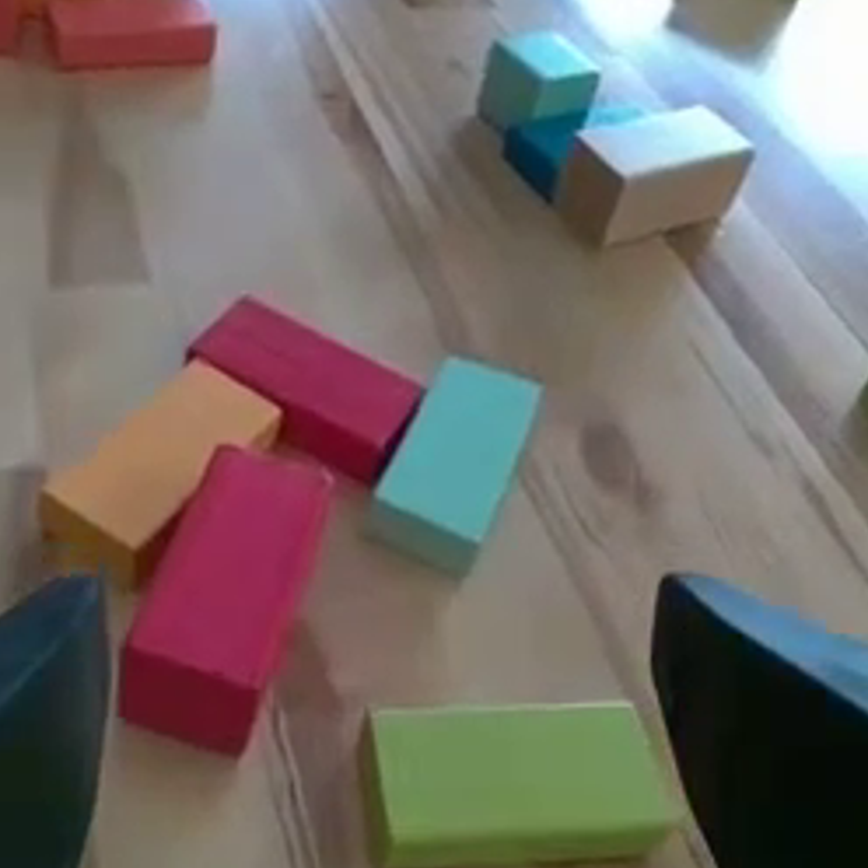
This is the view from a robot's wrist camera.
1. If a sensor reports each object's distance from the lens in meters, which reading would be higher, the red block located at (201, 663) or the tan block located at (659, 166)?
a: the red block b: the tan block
b
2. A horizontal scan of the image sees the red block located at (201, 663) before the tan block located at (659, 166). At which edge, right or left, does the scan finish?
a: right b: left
a
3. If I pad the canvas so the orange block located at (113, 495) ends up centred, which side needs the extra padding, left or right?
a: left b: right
a
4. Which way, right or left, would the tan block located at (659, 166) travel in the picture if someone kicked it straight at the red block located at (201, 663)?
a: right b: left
b
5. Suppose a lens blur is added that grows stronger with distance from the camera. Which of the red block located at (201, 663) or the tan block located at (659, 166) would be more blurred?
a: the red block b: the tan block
b
